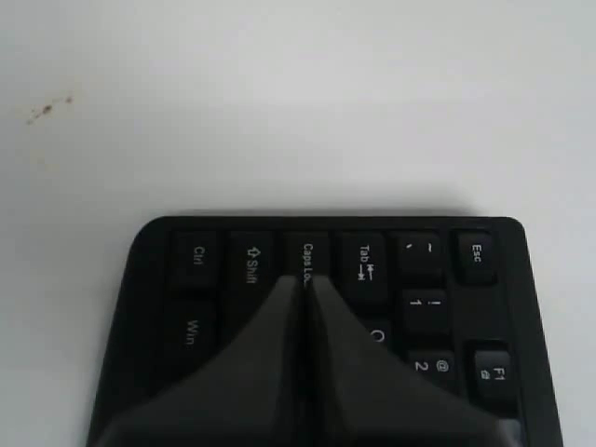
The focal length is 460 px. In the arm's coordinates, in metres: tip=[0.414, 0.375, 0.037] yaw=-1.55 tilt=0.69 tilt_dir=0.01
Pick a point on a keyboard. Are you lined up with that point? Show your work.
Keyboard: pixel (438, 292)
Going straight down, the gripper lands at: (298, 341)
Offset right in the image ≈ 0.045 m
Offset up in the image ≈ 0.015 m
Image right, in the arm's axes = (cos(yaw), sin(yaw)) = (cos(-1.55), sin(-1.55)) = (0.021, -1.000)
Image up, in the arm's axes = (-sin(yaw), cos(yaw)) = (1.000, 0.021)
Move = offset right × image right + offset up × image up = 0.045 × (0.021, -1.000) + 0.015 × (1.000, 0.021) = (0.016, -0.045) m
New position = tip + move = (0.414, 0.375) + (0.016, -0.045) = (0.430, 0.330) m
Length of the move = √(0.016² + (-0.045)²) = 0.048 m
Lined up (within 0.02 m)? 0.048 ≥ 0.02, so no
